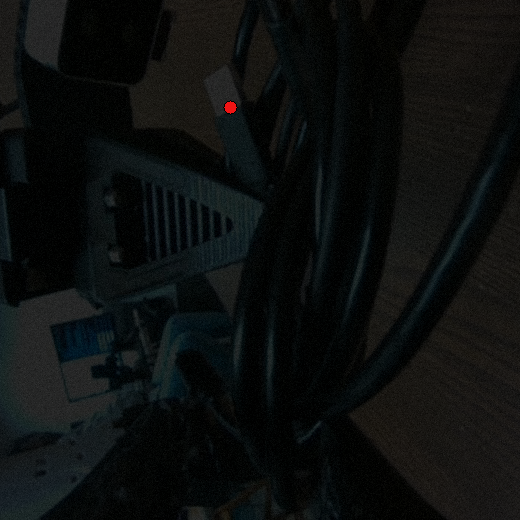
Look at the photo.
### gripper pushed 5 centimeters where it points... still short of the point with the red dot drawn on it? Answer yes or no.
Yes.

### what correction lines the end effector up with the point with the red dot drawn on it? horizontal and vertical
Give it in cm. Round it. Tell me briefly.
Roughly 1 centimeter left and 5 centimeters up.

